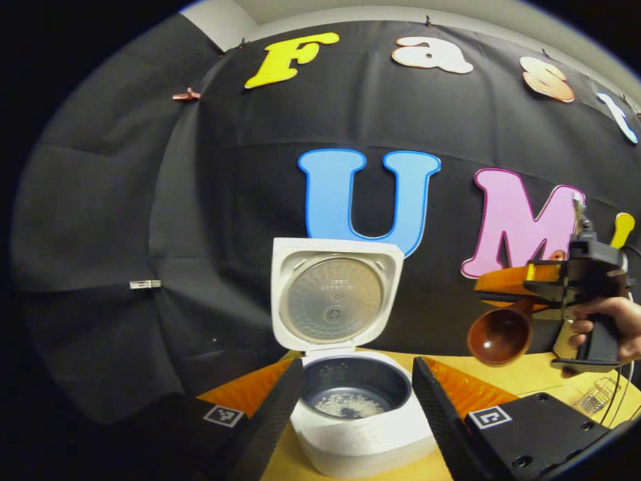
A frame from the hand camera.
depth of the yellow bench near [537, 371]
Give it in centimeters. 37.8 centimeters.
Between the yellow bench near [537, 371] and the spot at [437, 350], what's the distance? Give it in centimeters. 37.4 centimeters.
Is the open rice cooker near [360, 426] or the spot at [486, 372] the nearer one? The open rice cooker near [360, 426].
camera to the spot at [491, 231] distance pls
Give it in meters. 0.457 meters.
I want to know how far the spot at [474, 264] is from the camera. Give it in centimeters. 49.1 centimeters.
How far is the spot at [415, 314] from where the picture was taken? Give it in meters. 0.580 meters.
